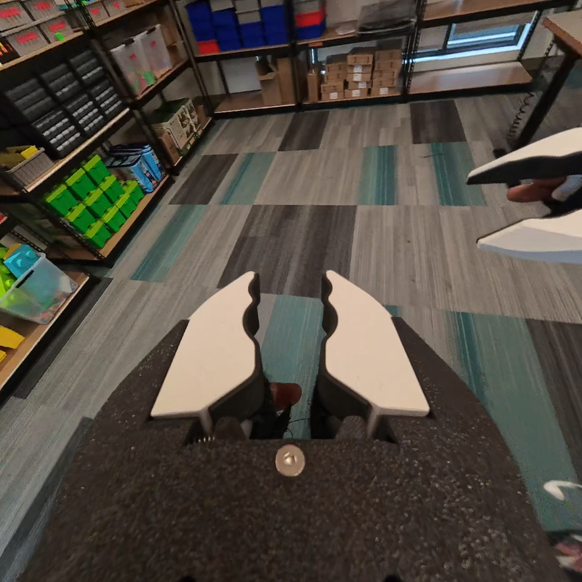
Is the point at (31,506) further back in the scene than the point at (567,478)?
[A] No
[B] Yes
B
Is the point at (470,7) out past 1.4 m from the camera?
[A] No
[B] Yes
B
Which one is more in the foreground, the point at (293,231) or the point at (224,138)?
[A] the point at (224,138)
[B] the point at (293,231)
B
